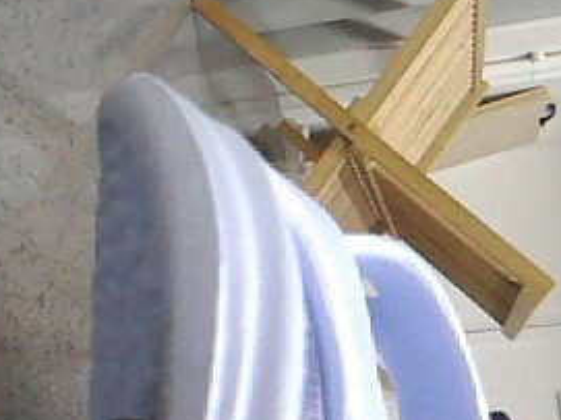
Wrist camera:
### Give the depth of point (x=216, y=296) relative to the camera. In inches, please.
Roughly 4.1 in.

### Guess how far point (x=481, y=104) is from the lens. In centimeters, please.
144.0 cm or so.

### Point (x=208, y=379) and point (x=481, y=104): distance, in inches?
Straight line: 54.4 in.

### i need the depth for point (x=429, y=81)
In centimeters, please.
It's about 99.2 cm away.

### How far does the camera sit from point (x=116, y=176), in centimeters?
Maybe 13.1 cm.

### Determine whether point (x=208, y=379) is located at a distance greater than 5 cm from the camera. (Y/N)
Y.

